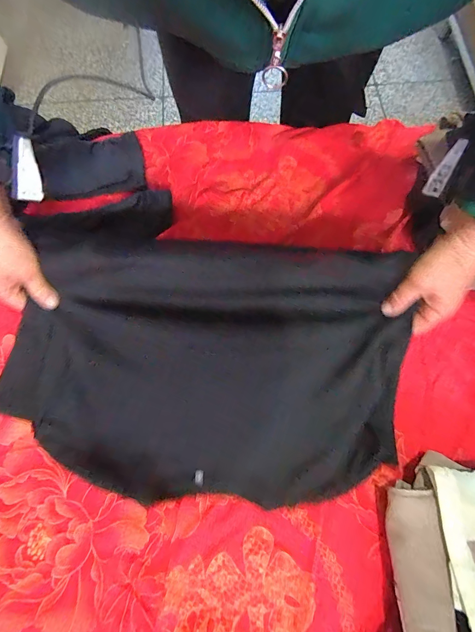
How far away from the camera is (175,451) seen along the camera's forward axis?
0.403 meters

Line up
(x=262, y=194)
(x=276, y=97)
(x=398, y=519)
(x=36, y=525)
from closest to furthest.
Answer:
(x=398, y=519)
(x=36, y=525)
(x=262, y=194)
(x=276, y=97)

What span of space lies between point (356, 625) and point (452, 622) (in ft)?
0.347

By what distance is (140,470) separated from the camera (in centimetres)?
39.6

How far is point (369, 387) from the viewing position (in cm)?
40.7

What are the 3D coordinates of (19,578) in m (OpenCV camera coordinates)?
(-0.261, 0.311, 0.391)

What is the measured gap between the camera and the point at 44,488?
0.416 metres

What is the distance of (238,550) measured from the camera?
0.395 m

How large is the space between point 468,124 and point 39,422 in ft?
2.450

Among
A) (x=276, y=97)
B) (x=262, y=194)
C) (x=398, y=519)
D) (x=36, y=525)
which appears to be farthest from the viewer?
(x=276, y=97)

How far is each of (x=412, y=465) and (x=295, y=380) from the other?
185mm

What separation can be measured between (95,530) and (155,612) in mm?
112

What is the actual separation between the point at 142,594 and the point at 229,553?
0.107 meters

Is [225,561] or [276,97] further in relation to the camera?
[276,97]

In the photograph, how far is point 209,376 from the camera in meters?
0.419

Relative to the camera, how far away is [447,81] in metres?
1.436

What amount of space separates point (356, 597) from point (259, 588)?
0.110m

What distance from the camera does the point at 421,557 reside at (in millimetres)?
350

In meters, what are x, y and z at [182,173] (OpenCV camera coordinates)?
(-0.099, -0.256, 0.549)

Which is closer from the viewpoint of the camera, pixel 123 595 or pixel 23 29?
pixel 123 595

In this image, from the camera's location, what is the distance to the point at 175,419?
41.2 centimetres

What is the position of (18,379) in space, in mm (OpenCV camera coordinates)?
(-298, 84, 428)

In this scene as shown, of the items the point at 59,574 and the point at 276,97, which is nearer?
the point at 59,574
